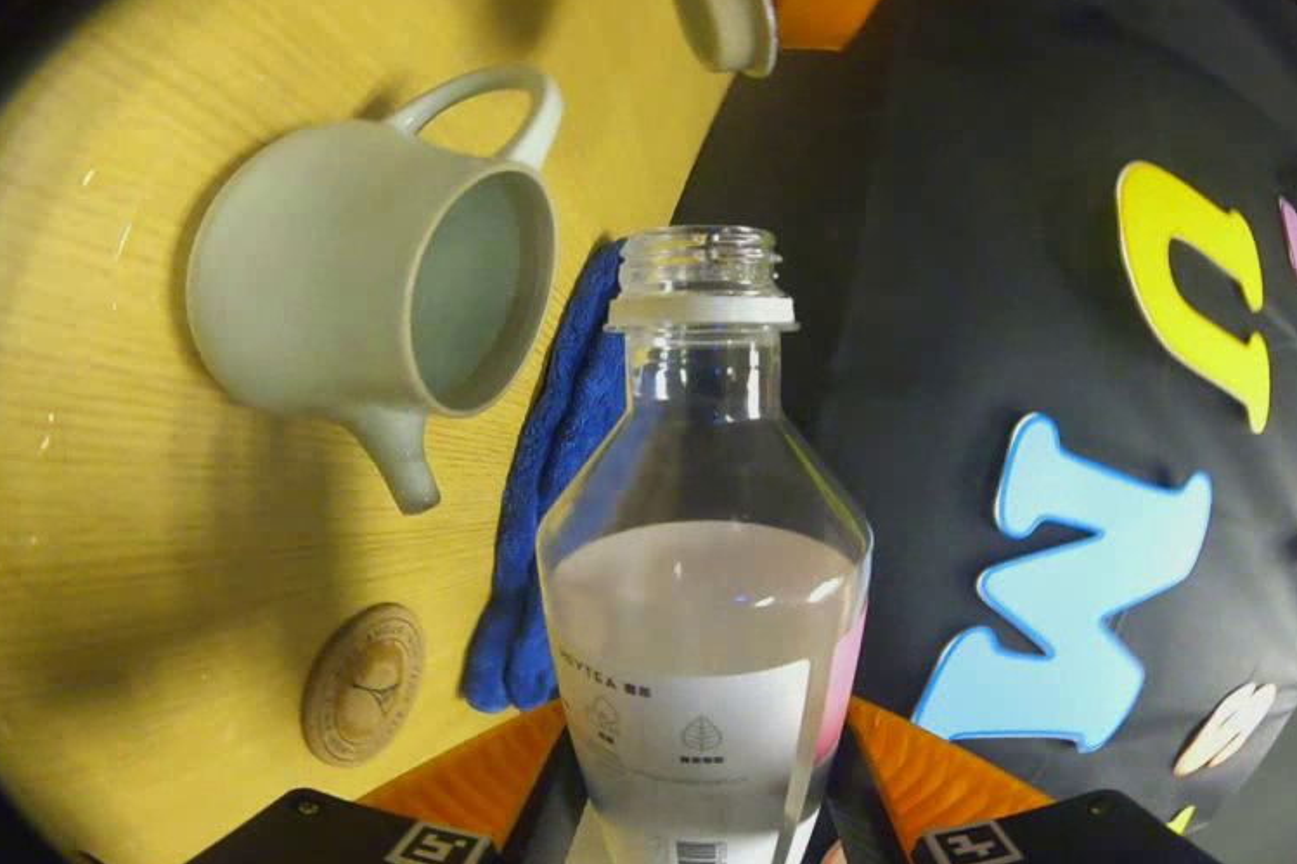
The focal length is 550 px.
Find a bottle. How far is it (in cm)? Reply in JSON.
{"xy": [700, 587], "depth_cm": 7.9}
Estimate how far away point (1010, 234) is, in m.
0.427
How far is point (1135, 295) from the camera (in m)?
0.410
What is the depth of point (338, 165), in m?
0.077
